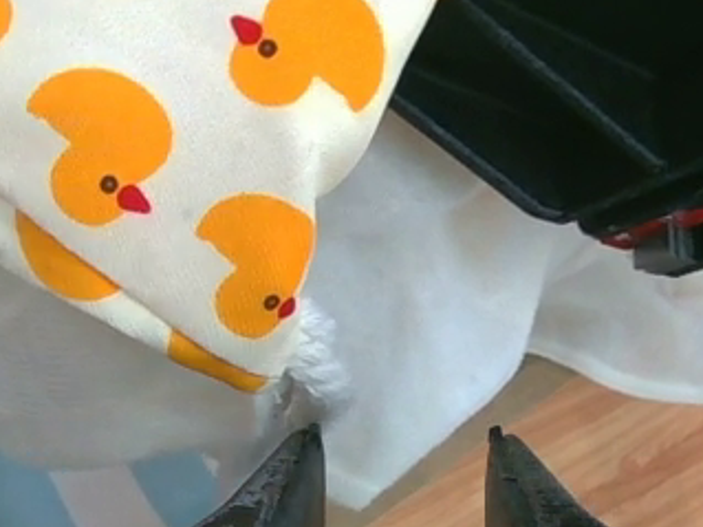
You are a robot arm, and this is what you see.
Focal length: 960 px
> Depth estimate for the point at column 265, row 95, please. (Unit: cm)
About 10.5 centimeters from the camera.
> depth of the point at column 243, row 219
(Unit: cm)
The camera is 10.6 centimeters from the point at column 243, row 219.
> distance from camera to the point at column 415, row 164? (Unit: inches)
It's 8.5 inches away.
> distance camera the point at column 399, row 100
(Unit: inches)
That's 5.8 inches.
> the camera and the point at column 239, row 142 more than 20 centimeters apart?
No.
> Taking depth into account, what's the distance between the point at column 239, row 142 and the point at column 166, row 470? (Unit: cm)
Estimated: 16.0 centimeters.
